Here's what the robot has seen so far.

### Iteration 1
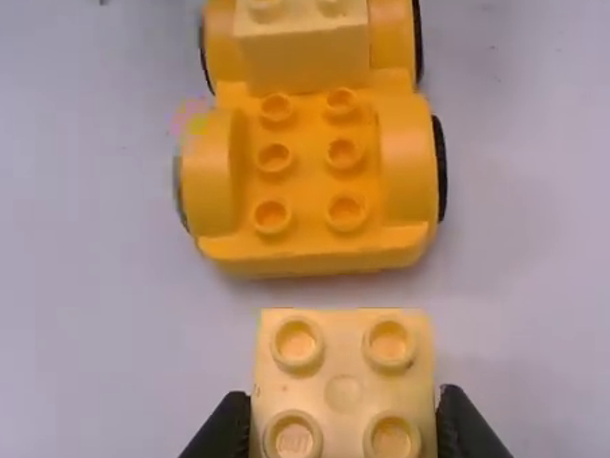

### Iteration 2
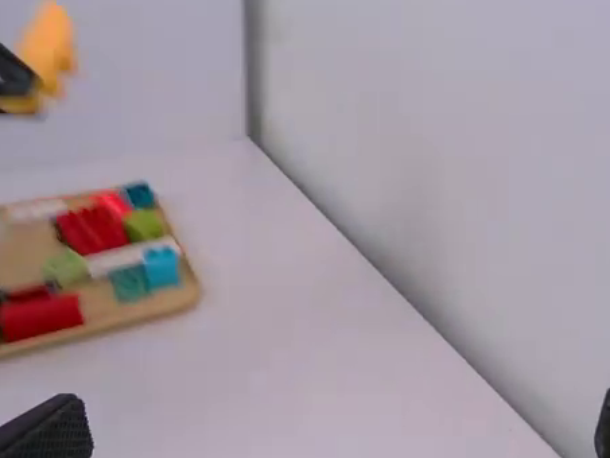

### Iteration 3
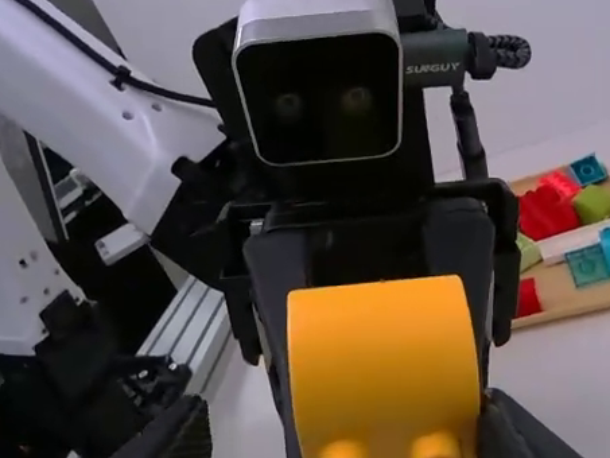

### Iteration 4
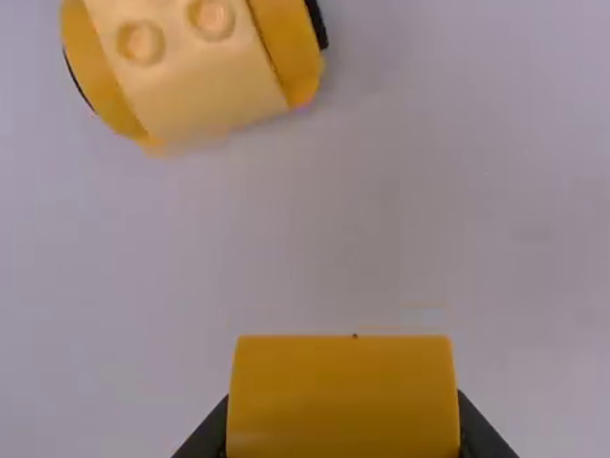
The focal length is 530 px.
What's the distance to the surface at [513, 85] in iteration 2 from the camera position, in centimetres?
41.1 cm.
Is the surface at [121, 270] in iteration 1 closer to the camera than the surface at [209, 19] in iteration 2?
Yep.
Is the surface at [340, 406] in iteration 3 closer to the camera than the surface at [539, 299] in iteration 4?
Yep.
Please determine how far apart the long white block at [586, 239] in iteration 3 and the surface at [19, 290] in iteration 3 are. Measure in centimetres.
49.4 cm.
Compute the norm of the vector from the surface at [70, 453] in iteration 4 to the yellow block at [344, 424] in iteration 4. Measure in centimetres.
15.8 cm.
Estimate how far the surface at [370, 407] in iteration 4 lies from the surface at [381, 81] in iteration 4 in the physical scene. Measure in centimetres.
10.2 cm.
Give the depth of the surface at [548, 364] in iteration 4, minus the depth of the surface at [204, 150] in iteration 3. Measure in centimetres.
-10.1 cm.
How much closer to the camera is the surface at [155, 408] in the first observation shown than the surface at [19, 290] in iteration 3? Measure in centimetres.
27.4 cm.
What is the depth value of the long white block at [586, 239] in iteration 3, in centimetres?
49.7 cm.
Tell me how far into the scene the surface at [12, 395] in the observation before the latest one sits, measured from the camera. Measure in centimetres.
43.6 cm.
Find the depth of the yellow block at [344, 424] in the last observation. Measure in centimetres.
7.6 cm.
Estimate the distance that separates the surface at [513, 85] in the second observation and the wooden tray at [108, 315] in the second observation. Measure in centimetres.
42.4 cm.
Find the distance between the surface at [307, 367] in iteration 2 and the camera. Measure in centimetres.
48.1 cm.
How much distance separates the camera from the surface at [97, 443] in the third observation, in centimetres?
47.1 cm.
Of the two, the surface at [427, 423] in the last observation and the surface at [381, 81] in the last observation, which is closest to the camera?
The surface at [427, 423] in the last observation.
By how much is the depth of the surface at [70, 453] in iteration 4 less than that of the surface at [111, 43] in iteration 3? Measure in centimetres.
62.8 cm.
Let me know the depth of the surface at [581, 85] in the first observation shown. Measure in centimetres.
15.3 cm.
